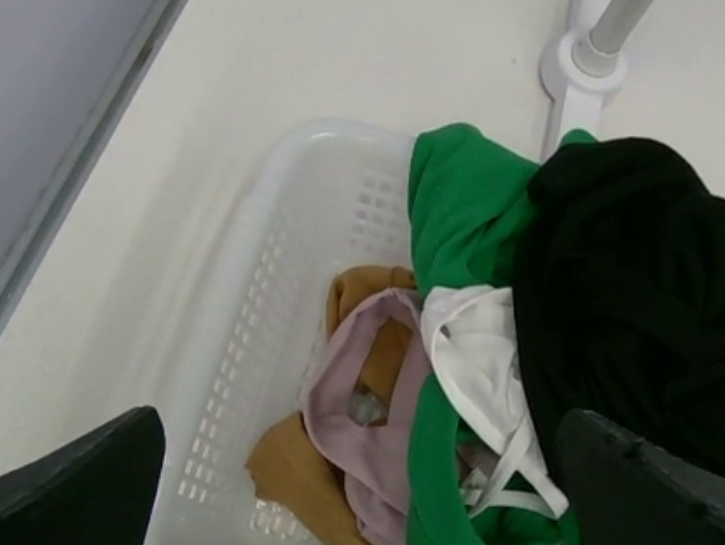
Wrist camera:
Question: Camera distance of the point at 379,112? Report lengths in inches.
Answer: Its depth is about 20.2in.

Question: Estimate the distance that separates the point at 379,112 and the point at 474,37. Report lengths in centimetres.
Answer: Just about 10.5cm.

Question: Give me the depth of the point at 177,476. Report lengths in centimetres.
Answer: The depth is 31.9cm.

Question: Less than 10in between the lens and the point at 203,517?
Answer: No

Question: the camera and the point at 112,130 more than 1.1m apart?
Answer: No

